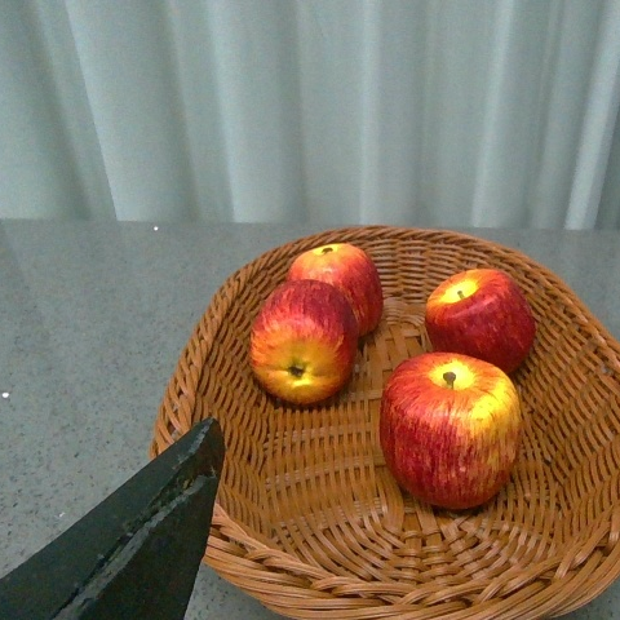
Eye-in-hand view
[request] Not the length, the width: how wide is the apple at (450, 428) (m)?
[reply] It measures about 0.065 m.
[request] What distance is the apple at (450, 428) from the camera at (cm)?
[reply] Approximately 22.7 cm.
